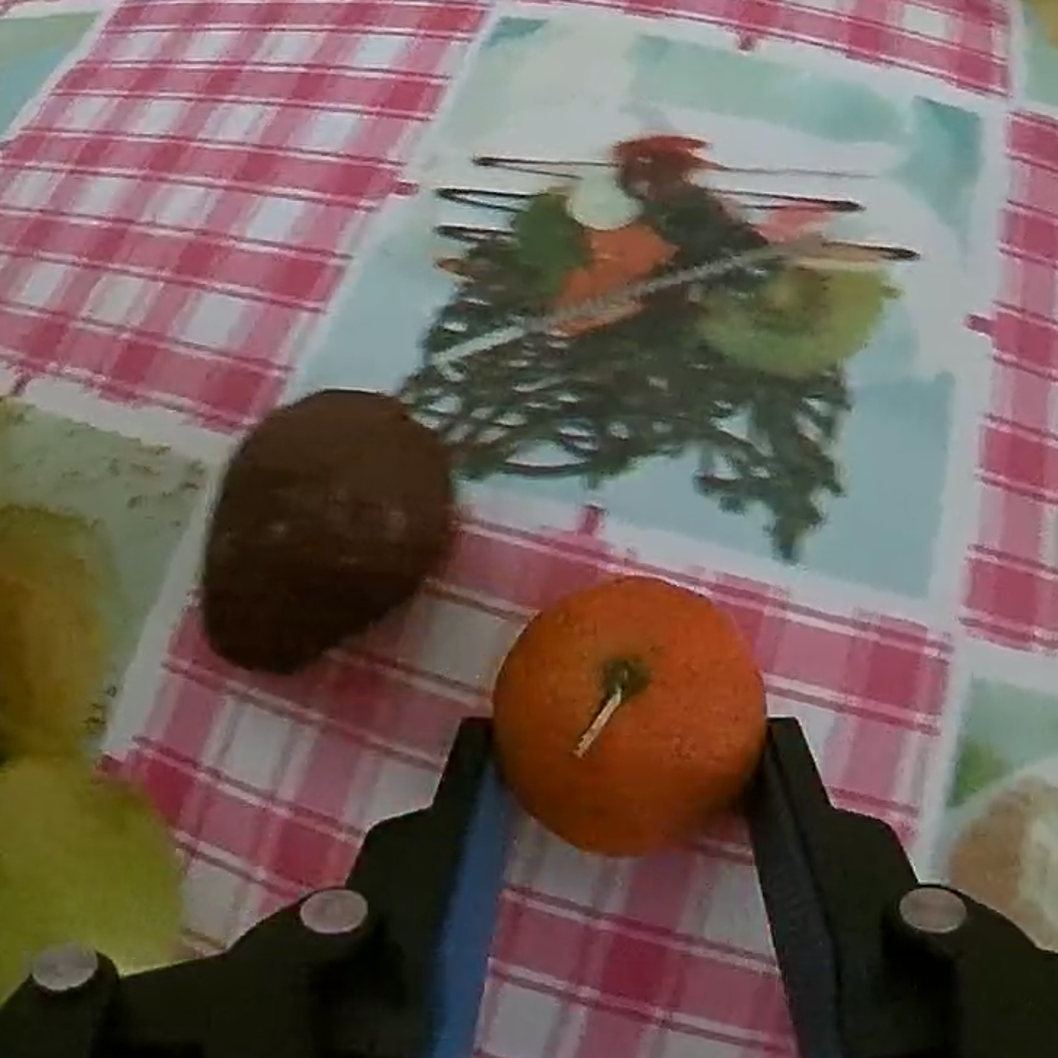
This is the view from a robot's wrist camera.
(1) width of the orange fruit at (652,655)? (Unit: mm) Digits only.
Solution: 33
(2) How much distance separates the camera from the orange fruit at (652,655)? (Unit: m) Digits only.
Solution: 0.104
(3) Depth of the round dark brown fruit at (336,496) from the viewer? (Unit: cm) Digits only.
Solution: 11.5
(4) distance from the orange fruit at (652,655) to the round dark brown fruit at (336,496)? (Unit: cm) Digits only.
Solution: 4.7
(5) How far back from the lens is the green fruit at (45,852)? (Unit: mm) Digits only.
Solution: 90
